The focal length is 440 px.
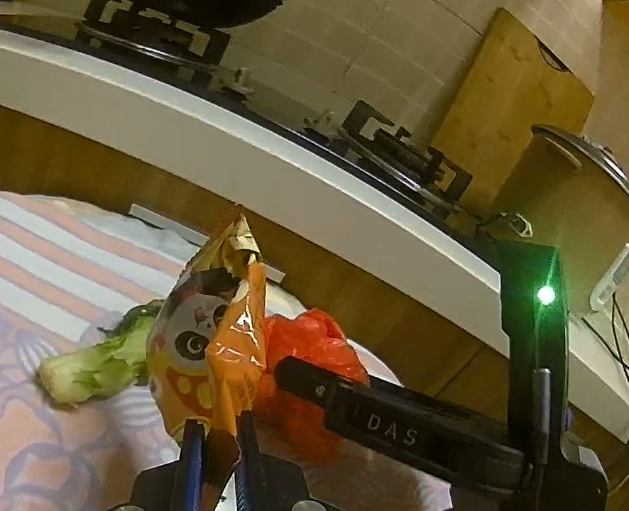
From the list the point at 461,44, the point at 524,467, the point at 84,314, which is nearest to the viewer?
the point at 524,467

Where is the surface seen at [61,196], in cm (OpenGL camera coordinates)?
(-21.8, 5.9, -33.7)

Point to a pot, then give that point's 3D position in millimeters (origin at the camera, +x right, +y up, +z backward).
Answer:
(583, 194), at (405, 105, -560)

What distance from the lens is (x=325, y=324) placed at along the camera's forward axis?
28.3 centimetres

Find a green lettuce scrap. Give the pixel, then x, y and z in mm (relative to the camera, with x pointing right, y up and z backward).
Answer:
(92, 367), at (-103, -51, -180)

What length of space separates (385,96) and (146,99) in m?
0.67

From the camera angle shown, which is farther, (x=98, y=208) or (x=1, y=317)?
(x=98, y=208)

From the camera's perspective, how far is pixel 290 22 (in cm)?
79.9

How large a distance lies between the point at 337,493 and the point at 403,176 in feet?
1.47

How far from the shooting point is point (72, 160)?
1.064 ft

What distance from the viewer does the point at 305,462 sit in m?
0.24

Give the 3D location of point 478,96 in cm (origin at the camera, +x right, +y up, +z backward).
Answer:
(35.6, 33.9, -83.7)

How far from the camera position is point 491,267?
473 millimetres

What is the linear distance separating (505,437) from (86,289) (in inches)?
9.57

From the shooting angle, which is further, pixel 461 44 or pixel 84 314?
pixel 461 44

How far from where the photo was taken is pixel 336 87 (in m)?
0.86

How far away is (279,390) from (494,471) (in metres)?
0.13

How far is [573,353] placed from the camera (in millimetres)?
429

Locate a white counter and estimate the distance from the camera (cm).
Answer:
[79,66], 29.5 cm

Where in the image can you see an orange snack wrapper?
(215, 343)

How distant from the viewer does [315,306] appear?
0.40 meters
